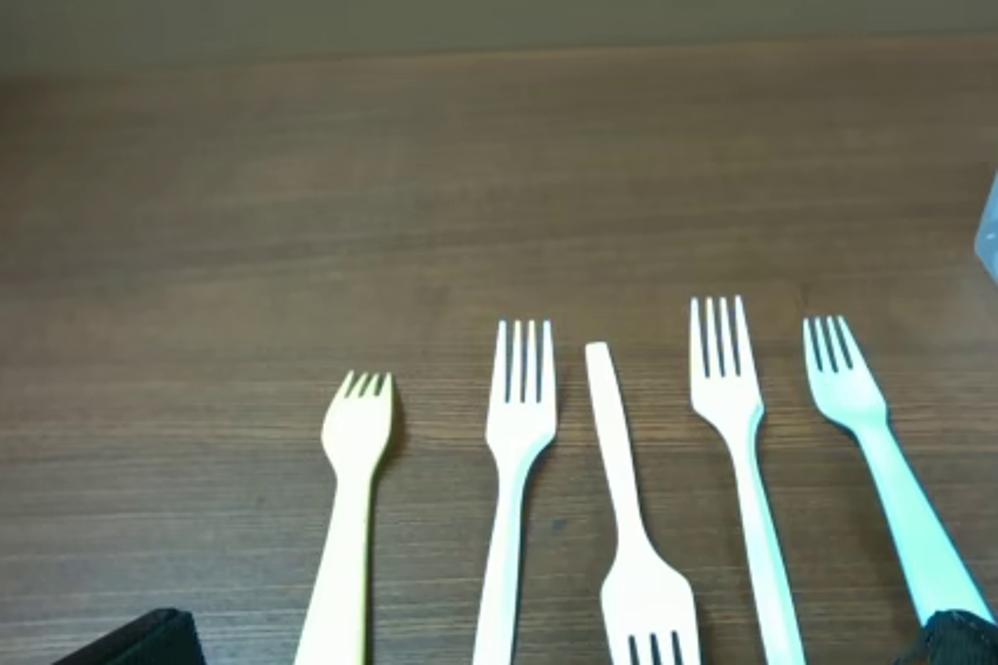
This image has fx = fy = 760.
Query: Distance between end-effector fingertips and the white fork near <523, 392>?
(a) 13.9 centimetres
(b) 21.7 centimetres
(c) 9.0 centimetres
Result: b
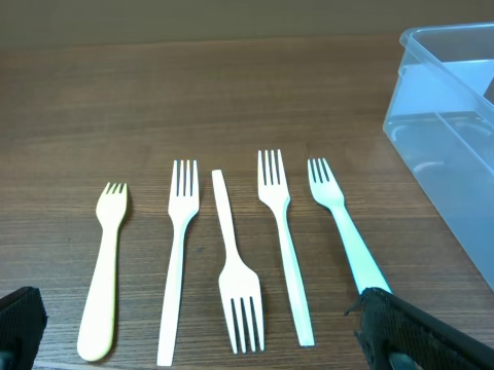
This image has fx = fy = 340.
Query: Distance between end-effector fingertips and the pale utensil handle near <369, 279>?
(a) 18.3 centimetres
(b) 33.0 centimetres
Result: a
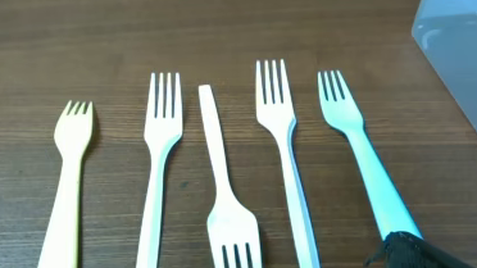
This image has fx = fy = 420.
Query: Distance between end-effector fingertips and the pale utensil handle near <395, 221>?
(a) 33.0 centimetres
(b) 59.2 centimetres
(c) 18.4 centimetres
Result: c
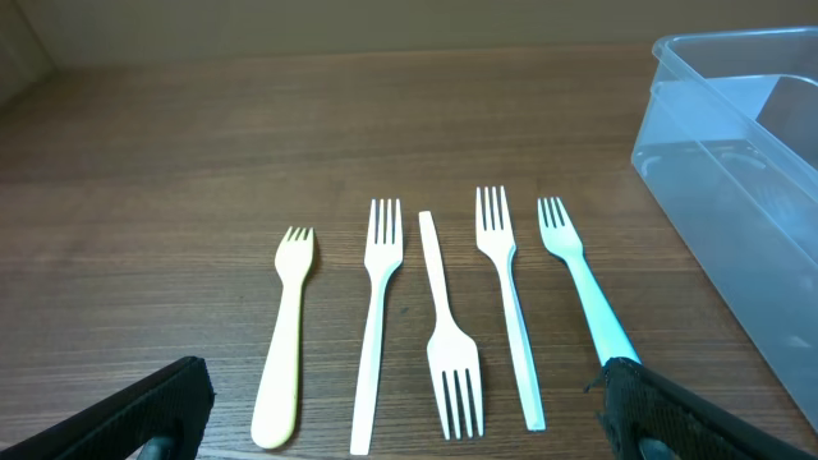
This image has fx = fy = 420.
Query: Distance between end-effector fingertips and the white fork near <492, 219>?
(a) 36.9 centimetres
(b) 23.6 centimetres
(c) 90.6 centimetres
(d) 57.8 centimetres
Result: b
